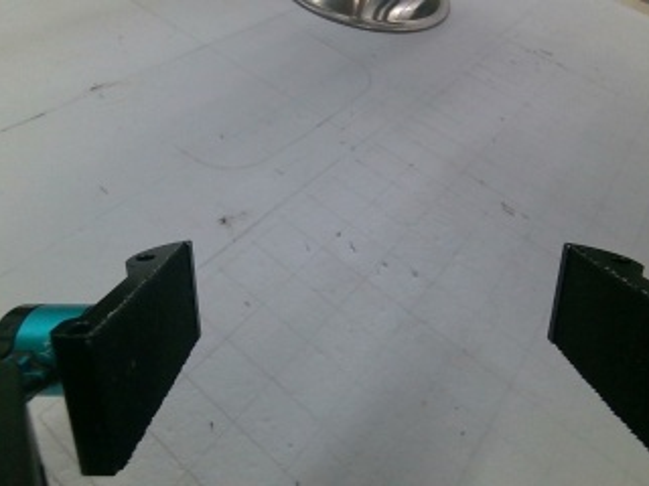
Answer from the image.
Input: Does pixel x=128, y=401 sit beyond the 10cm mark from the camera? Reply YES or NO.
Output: NO
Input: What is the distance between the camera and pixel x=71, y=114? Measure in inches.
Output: About 9.0in
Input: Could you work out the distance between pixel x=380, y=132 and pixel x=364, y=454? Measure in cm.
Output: About 17.5cm
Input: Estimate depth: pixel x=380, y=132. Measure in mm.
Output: About 256mm
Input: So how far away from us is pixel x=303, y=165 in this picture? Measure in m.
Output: About 0.230m
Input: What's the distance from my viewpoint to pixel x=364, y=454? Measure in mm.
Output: About 148mm
